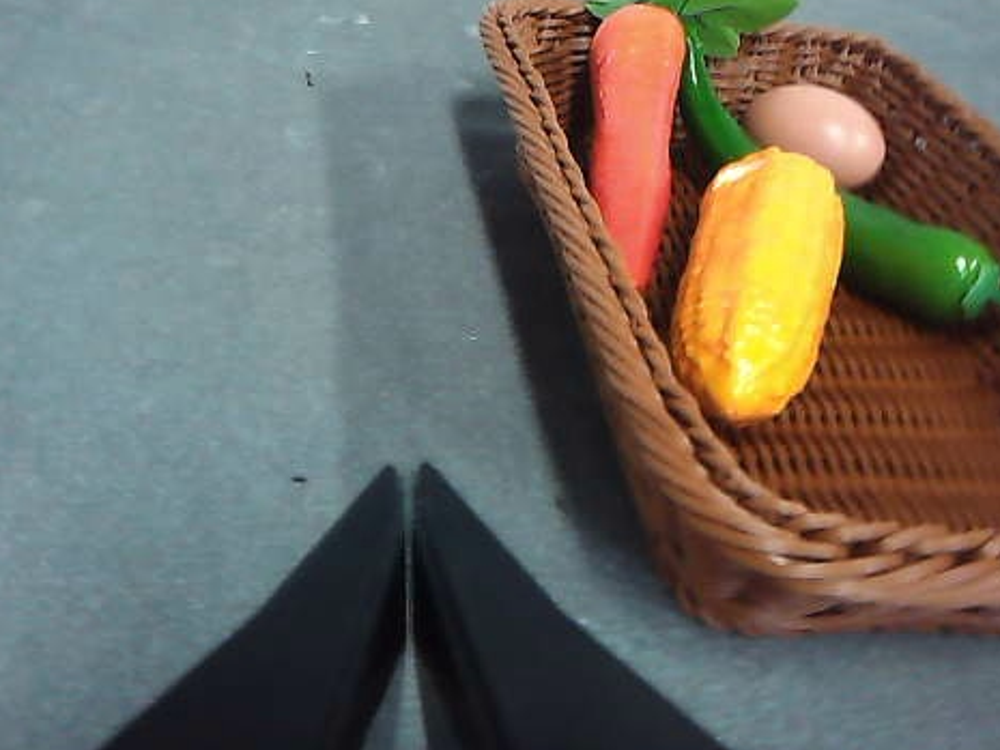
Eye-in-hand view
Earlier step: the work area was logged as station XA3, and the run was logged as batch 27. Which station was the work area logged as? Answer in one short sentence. The work area was logged as station XA3.
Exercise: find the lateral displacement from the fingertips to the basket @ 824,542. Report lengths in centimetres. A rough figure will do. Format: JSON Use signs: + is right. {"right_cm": 8}
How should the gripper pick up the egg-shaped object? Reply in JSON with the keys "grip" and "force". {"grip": "close the fingers around its middle", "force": "gentle"}
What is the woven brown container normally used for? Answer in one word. Storage
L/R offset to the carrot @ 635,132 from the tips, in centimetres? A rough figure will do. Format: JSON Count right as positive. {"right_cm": 8}
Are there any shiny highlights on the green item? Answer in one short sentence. Yes, bright highlights show on its glossy surface.
